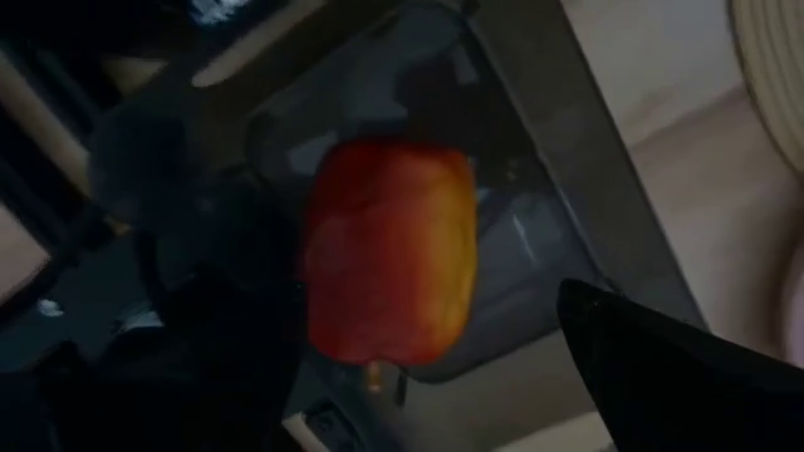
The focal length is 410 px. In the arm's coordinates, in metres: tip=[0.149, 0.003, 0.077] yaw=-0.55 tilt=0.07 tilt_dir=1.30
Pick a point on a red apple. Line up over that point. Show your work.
Red apple: at (390, 251)
Spot straight below the gripper: (436, 259)
Error right in the picture ~ -0.016 m
Error up in the picture ~ 0.003 m
Picture right, in the arm's axes = (cos(yaw), sin(yaw)) = (cos(-0.55), sin(-0.55)) = (0.853, -0.523)
Picture up, in the arm's axes = (-sin(yaw), cos(yaw)) = (0.523, 0.853)
Move = error right * picture right + error up * picture up = -0.016 * (0.853, -0.523) + 0.003 * (0.523, 0.853) = (-0.012, 0.011) m
Goal = tip + move = (0.149, 0.003) + (-0.012, 0.011) = (0.137, 0.014) m
Distance to move = sqrt((-0.012)**2 + 0.011**2) = 0.016 m
Lined up before moving (within 0.02 m)? 0.016 < 0.02, so yes
